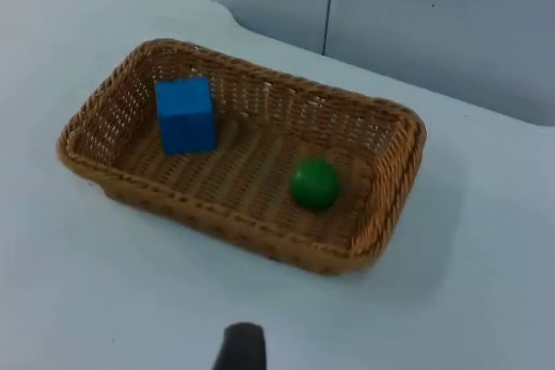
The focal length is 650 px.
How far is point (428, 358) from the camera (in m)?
0.50
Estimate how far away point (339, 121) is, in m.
0.60
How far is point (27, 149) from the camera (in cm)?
64.1
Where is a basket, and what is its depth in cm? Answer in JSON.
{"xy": [220, 212], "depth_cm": 50.5}
